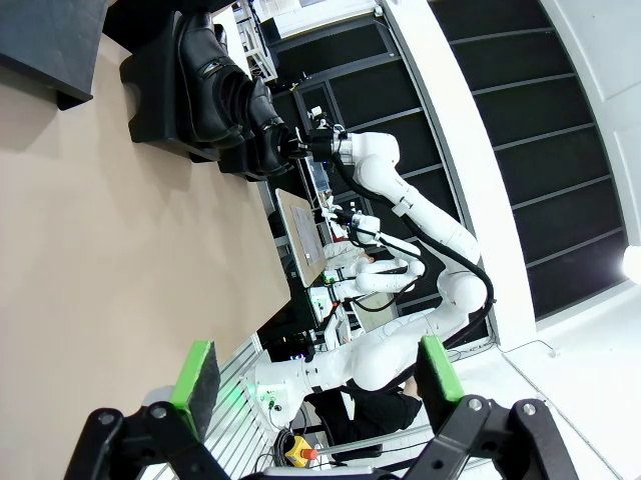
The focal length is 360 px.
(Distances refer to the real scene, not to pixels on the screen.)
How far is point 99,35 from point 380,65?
5408mm

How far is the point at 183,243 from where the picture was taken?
0.60 m

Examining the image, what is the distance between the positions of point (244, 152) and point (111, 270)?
57.8 cm

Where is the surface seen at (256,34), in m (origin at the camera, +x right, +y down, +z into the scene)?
(-0.771, -2.616, 3.918)

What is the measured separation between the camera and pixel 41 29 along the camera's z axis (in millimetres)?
225

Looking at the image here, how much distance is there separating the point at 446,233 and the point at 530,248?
4.38 m

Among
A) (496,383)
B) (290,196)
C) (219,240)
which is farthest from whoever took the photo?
(496,383)

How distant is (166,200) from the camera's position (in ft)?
1.90

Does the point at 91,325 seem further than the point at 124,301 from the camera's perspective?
No

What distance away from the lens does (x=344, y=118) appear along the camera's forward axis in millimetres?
5122

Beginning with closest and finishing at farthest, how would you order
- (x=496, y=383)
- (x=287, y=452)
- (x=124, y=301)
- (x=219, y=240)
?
1. (x=124, y=301)
2. (x=219, y=240)
3. (x=287, y=452)
4. (x=496, y=383)

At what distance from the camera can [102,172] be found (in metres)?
0.42

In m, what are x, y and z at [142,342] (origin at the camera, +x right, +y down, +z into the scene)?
(-0.222, 0.122, 0.409)

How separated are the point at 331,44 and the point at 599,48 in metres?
4.07

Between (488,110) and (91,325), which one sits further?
(488,110)

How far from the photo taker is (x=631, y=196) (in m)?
3.67

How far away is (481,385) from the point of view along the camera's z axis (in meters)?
3.85

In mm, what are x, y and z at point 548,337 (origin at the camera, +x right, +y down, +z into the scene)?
(3083, 1235, 4103)

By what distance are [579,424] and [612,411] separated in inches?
14.26

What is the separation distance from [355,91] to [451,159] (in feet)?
5.81

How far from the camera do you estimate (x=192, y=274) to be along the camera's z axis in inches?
23.57

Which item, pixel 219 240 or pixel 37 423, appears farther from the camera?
pixel 219 240

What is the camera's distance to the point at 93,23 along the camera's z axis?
0.30 m
